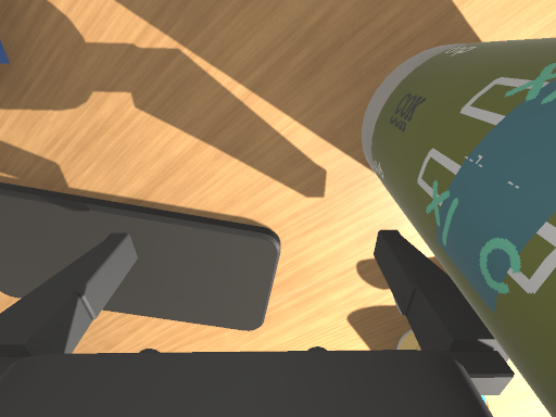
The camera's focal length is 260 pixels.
<question>Depth reading at the spot at (380,310)? Answer in a sentence.</question>
<answer>From the viewpoint of this photo, the spot at (380,310) is 15.4 cm away.</answer>
<question>What margin of depth does the phone at pixel (167,266) have over the spot at (133,116)? Answer in a sentence.</question>
<answer>The depth gap between the spot at (133,116) and the farther phone at pixel (167,266) is 2.8 cm.</answer>
<question>Distance of the spot at (545,0) from the lens? Answer in a sentence.</question>
<answer>In camera coordinates, the spot at (545,0) has a depth of 8.1 cm.</answer>
<question>Please report the distance between the lens and the spot at (231,319). Answer in a sentence.</question>
<answer>Relative to the camera, the spot at (231,319) sits at a depth of 15.0 cm.</answer>
<question>how about the spot at (118,306), is it farther than 30 cm from the camera</question>
<answer>no</answer>
